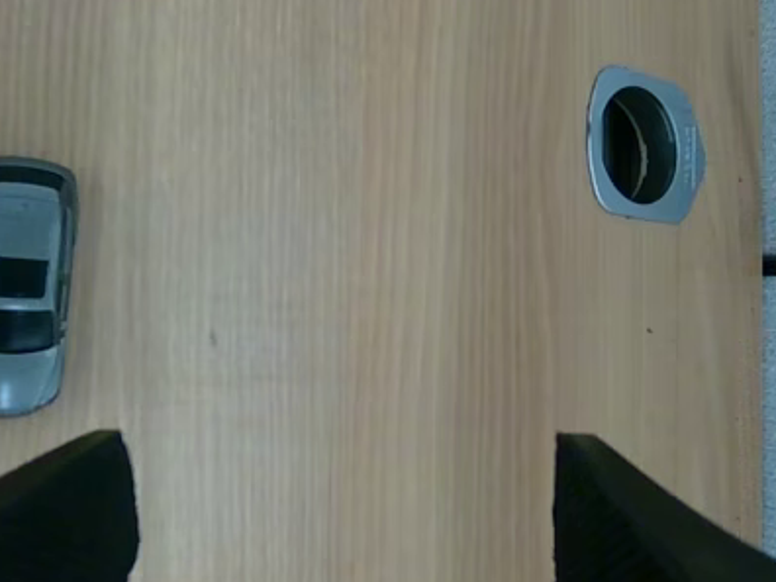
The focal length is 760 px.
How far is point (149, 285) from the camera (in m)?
0.232
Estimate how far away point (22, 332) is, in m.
0.194
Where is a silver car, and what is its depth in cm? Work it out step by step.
Location: (10, 281)
Edge pixels: (1, 413), (24, 160)
Apparent size = sqrt((24 - 1)^2 + (413 - 160)^2) = 254 px
Actual size ≈ 6.6 cm
Depth = focal length * actual size / apparent size = 760 * 6.6 / 254 = 19.7 cm
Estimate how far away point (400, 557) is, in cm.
27.9
